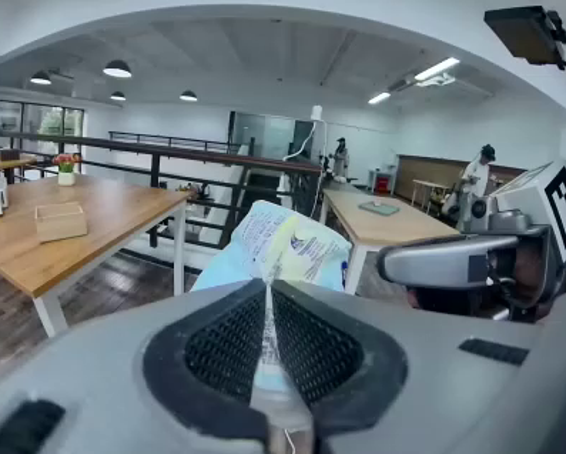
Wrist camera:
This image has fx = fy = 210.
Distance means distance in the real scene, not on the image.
**What's the spatial distance between the spot at (263, 103) and the spot at (173, 103)?**
3.20 metres.

**How far from the camera would you say the spot at (156, 263) is?**
1.74 metres.

**Could you work out the distance between the spot at (166, 253) and the spot at (228, 74)?**
6.39 metres.

